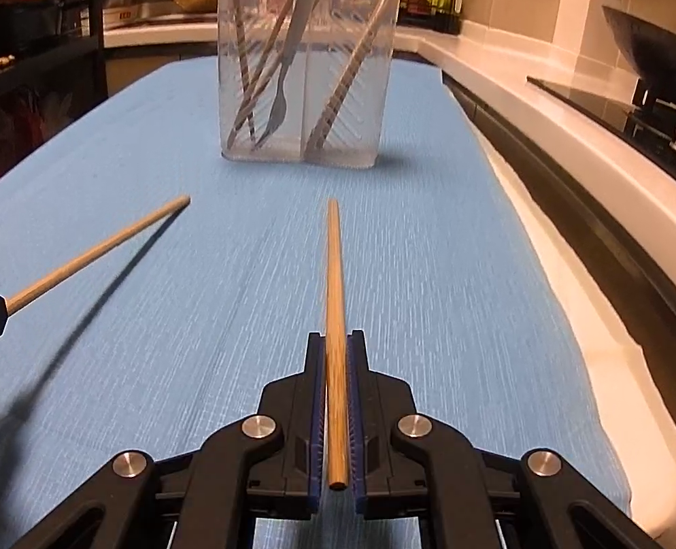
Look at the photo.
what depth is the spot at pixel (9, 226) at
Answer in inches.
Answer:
9.6 inches
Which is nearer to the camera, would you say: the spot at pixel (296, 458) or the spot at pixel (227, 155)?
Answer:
The spot at pixel (296, 458)
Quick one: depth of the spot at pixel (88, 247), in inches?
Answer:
9.3 inches
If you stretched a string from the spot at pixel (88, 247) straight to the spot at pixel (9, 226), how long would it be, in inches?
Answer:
3.6 inches
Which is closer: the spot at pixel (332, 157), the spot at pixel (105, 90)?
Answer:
The spot at pixel (332, 157)
